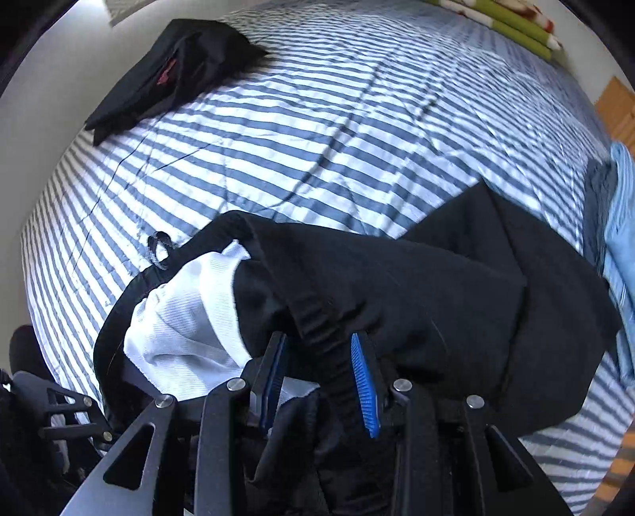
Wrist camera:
> So how far is the striped bed cover @ column 317, row 118 from point column 473, row 231, in centimeters? Format: JSON
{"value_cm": 17.8}
> So how far is point column 412, row 234 from point column 163, row 100, in centimeters? Format: JSON
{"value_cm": 37.3}
> So how far is point column 263, row 187 from point column 196, row 409, in centimeters? Format: JSON
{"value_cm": 17.6}
> So how far is point column 303, row 212 from point column 318, row 255, in centimeters? Format: JSON
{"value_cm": 4.9}
> Is the striped bed cover @ column 317, row 118 less than 10 cm away from where the picture was taken? Format: JSON
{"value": false}
> Which is farther away in this picture, point column 196, row 409 or point column 412, row 234? Format: JSON
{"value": "point column 412, row 234"}
> How far away from the viewer does point column 303, row 212 sit, in centimeters? Format: JSON
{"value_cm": 18.5}
> What distance separates point column 473, row 231 from the camera, in centimeters? Format: JSON
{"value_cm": 16.3}
